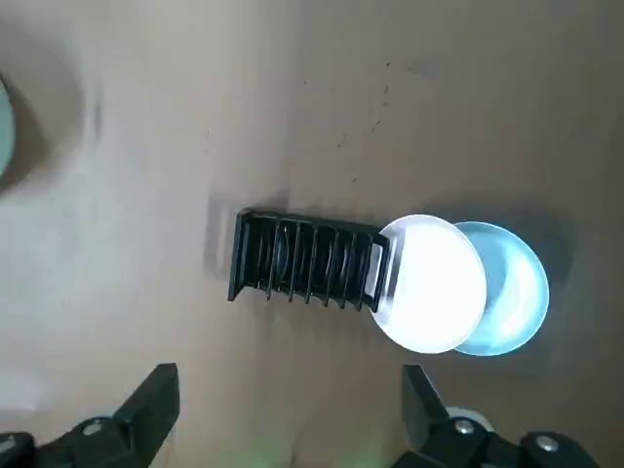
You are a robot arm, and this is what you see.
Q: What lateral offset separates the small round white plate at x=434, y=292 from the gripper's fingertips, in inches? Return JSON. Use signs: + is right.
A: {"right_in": 7.0}
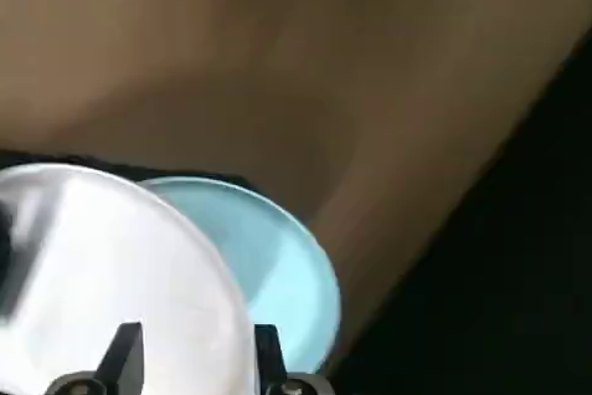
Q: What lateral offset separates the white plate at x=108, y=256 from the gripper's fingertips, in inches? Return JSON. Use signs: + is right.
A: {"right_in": -2.3}
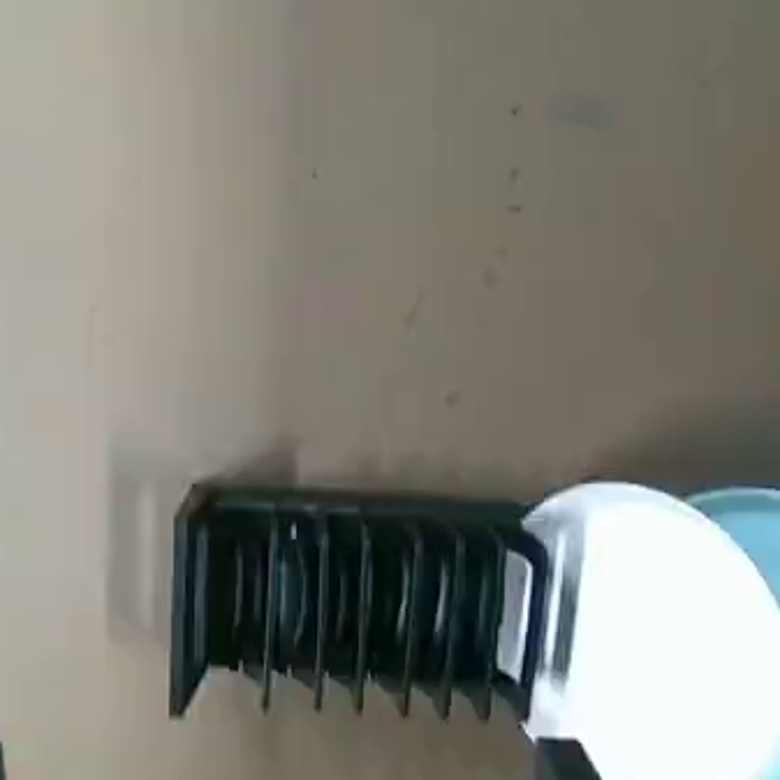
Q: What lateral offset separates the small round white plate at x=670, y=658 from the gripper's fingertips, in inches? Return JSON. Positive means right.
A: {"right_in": 8.0}
